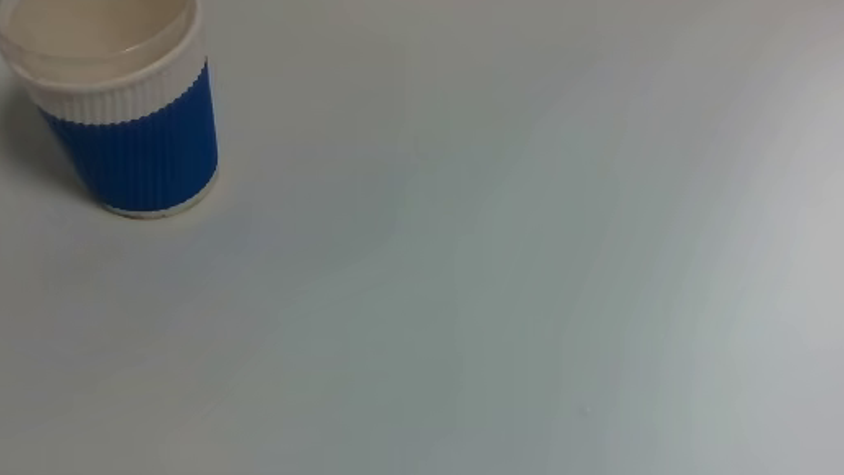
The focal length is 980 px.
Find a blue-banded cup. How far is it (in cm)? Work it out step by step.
Position in the image: (121, 84)
Endpoints: (34, 101), (205, 52)
Size in pixels = sqrt((205 - 34)^2 + (101 - 52)^2) = 178 px
Actual size: about 6.6 cm
Depth = focal length * actual size / size in pixels = 980 * 6.6 / 178 = 36.3 cm
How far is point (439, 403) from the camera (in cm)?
38.5
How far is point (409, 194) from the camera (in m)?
0.45
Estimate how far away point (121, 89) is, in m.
0.37
